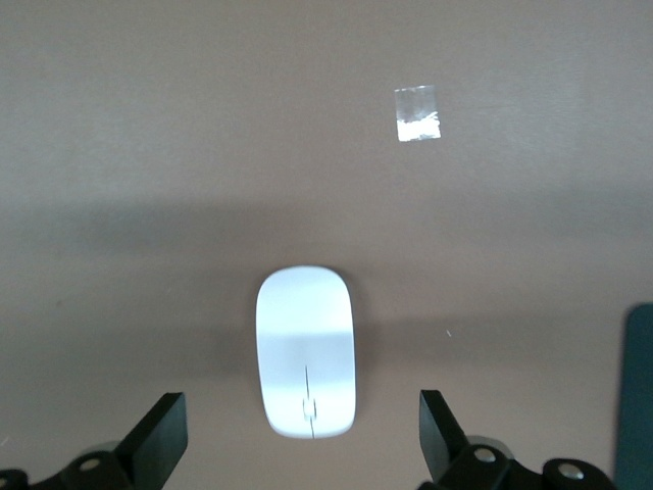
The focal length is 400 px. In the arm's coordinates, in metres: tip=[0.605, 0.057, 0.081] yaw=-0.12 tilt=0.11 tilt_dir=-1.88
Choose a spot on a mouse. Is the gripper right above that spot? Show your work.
Mouse: at (304, 352)
Spot straight below the gripper: (315, 323)
Error right in the image ≈ -0.007 m
Error up in the image ≈ -0.019 m
Image right, in the arm's axes = (cos(yaw), sin(yaw)) = (cos(-0.12), sin(-0.12)) = (0.993, -0.120)
Image up, in the arm's axes = (-sin(yaw), cos(yaw)) = (0.120, 0.993)
Move = error right × image right + error up × image up = -0.007 × (0.993, -0.120) + (-0.019) × (0.120, 0.993) = (-0.009, -0.018) m
Goal = tip + move = (0.605, 0.057) + (-0.009, -0.018) = (0.596, 0.039) m
Length of the move = √((-0.009)² + (-0.018)²) = 0.02012 m
Lined up (within 0.02 m)? 0.02012 ≥ 0.02, so no
